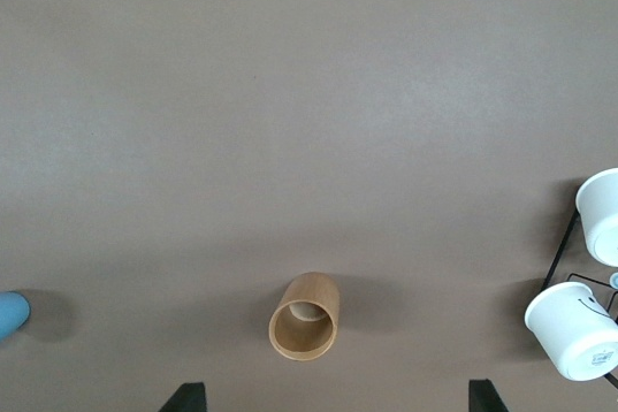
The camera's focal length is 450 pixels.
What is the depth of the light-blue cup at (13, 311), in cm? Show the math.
Real size ≈ 6.1 cm
Edges: (13, 291), (13, 333)
Size in pixels = 333 - 291 = 42 px
Distance = focal length * real size / size in pixels = 450 * 6.1 / 42 = 65.4 cm
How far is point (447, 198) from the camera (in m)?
0.639
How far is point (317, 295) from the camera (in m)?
0.555
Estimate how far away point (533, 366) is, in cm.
68.0
